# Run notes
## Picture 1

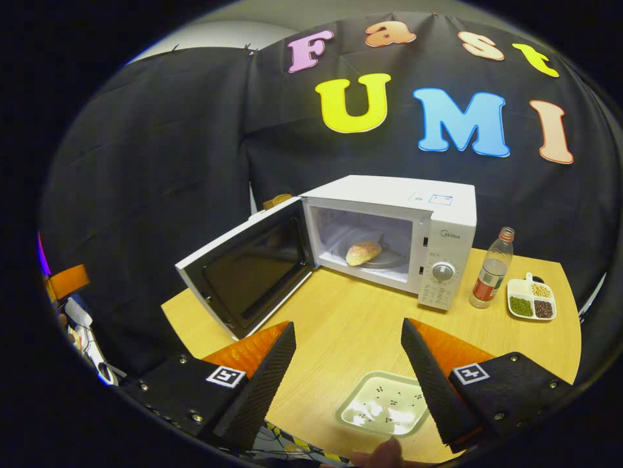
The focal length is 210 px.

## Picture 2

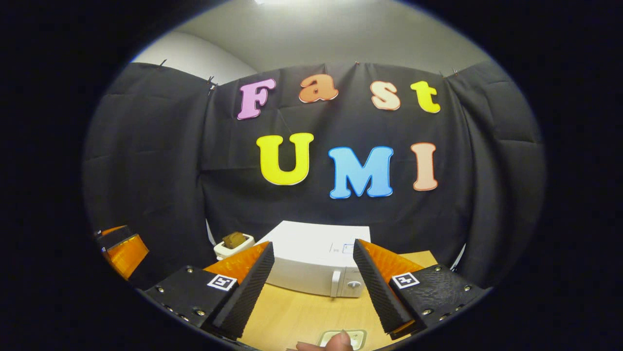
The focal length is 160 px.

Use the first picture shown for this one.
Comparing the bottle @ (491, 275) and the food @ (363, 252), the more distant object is the food.
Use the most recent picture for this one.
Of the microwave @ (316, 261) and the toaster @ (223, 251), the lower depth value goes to the microwave.
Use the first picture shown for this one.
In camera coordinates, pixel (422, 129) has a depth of 22.5 inches.
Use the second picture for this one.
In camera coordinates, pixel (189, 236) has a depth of 28.9 inches.
